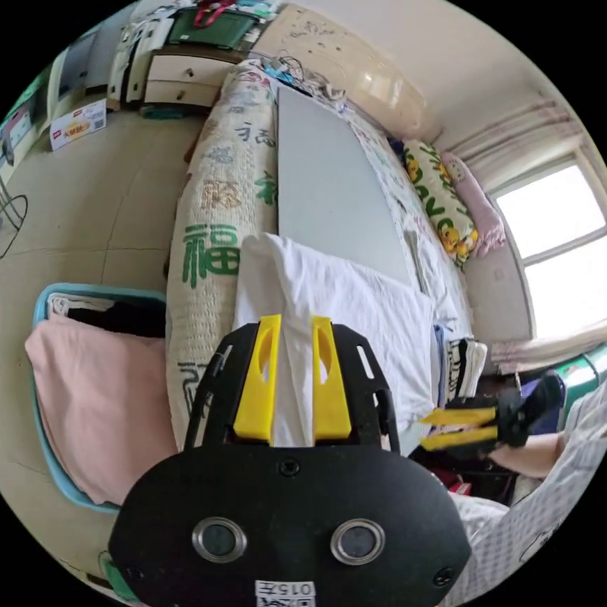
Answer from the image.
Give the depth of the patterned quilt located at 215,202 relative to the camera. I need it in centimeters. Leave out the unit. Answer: 33.3
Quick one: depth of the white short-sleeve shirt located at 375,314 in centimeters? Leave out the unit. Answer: 45.8
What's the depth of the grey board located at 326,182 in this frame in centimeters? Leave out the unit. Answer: 52.3
